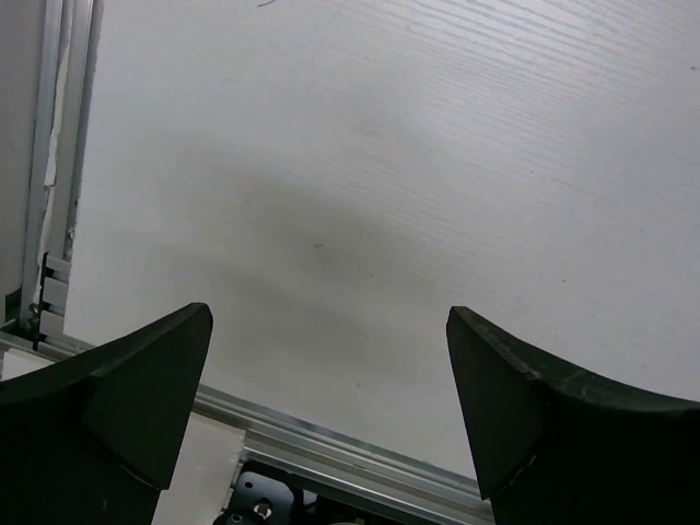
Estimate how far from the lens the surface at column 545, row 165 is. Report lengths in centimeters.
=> ~24.0 cm
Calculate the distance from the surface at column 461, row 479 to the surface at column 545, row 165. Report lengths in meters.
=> ~0.234 m
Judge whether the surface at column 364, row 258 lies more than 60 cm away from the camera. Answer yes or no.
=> No
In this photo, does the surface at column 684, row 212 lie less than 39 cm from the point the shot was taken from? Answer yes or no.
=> Yes
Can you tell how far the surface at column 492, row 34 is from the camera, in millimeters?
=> ~222 mm
